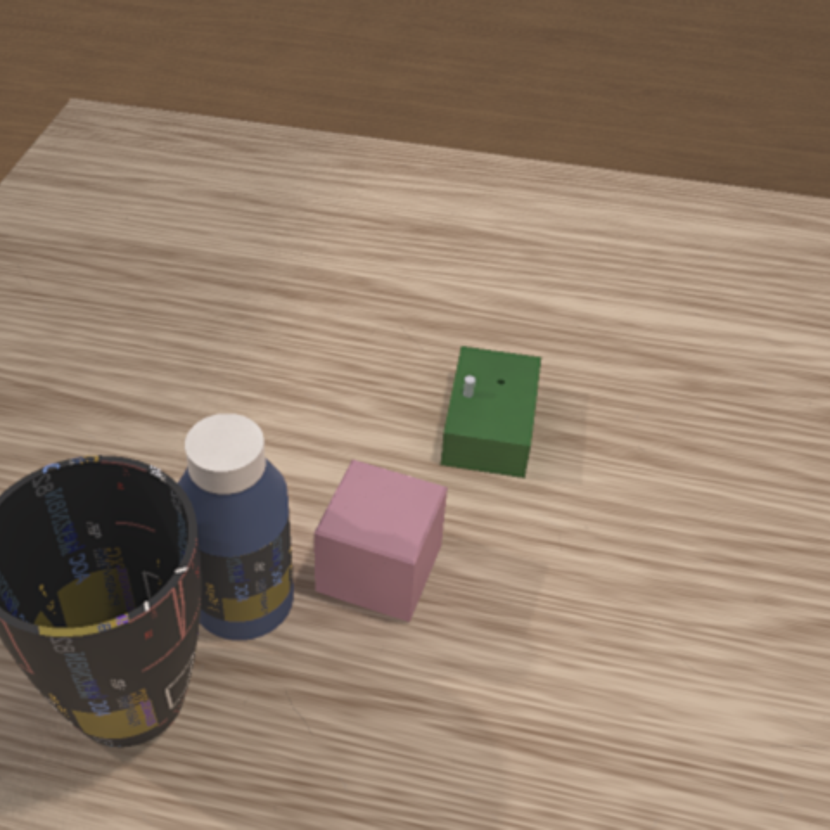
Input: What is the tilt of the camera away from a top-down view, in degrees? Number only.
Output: 44
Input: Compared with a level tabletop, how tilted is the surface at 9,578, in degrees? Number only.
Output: 85
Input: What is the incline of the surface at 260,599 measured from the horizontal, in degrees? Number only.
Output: 90
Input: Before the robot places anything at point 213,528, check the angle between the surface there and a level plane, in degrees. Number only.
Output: 64
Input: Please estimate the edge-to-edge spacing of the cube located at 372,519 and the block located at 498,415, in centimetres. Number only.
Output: 5
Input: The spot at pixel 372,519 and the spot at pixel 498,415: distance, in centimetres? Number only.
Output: 11
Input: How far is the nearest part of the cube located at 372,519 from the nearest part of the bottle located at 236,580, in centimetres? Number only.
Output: 1
